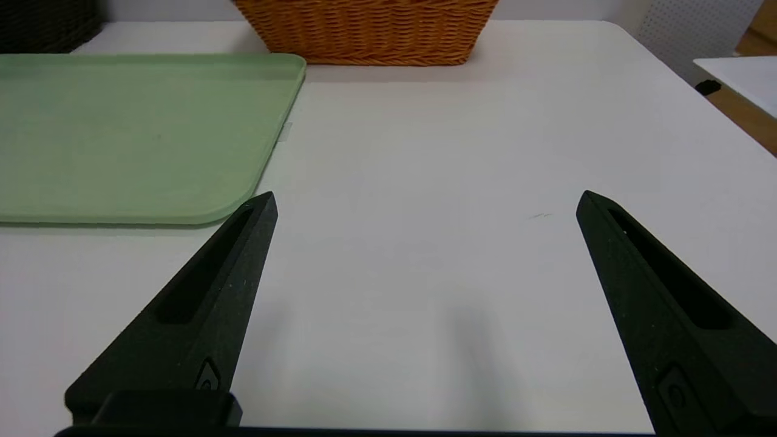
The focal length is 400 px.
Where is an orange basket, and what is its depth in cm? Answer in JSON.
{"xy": [346, 32], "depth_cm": 41.5}
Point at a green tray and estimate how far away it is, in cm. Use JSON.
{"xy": [138, 134], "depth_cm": 32.8}
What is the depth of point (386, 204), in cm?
26.6
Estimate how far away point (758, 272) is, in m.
0.22
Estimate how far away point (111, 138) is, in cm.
32.4
